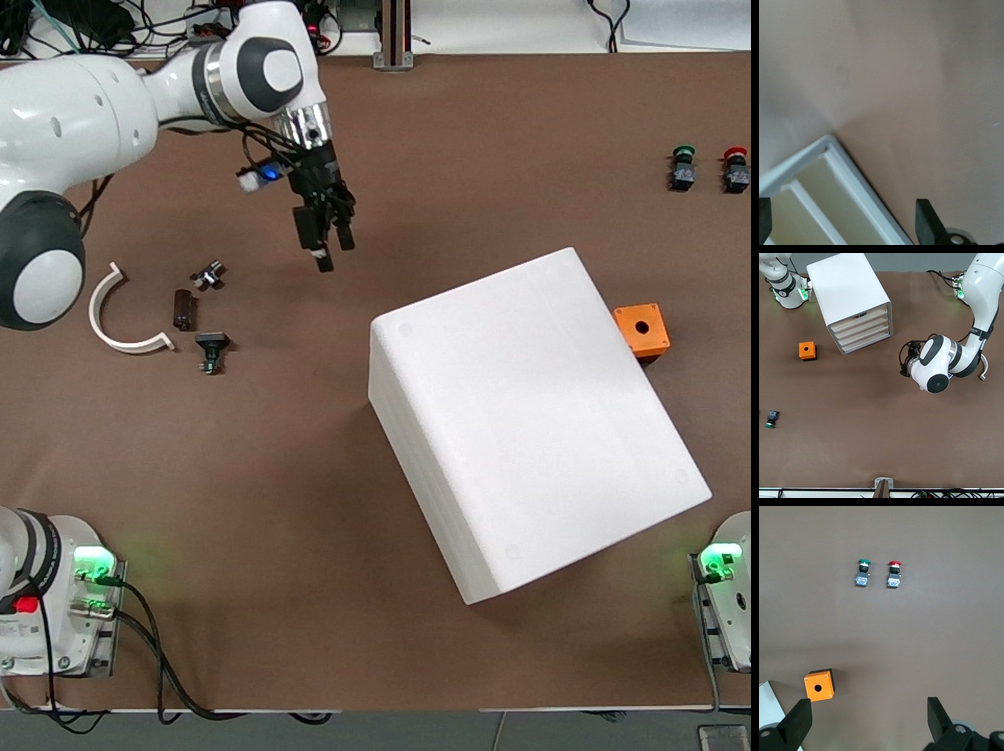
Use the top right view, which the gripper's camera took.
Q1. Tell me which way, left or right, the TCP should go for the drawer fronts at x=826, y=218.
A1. left

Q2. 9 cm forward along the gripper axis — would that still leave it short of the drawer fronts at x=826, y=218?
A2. Yes

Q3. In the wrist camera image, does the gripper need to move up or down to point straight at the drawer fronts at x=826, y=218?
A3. down

